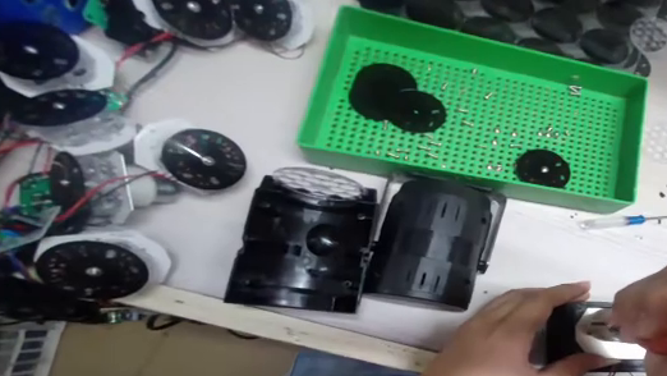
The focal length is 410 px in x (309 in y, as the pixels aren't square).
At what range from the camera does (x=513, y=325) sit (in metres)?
0.194

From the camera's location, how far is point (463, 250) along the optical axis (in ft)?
0.883

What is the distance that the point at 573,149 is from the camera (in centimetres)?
31.9

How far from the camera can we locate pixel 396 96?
1.167 feet

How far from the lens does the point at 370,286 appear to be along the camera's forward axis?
263 millimetres

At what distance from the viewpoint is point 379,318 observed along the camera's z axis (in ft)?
0.915

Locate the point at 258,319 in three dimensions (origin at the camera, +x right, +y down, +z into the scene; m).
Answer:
(-0.051, 0.113, 0.284)

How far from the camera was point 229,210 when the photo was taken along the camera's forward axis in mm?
328

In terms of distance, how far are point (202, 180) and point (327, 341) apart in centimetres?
15.5

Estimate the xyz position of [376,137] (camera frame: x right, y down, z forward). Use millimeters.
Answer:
(33, -50, 341)

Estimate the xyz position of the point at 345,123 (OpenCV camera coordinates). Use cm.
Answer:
(1.2, -6.1, 34.9)

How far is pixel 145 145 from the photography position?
314 millimetres

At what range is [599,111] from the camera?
1.099 feet

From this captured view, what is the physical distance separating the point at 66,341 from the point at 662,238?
1140mm

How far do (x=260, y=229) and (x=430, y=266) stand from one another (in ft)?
0.372
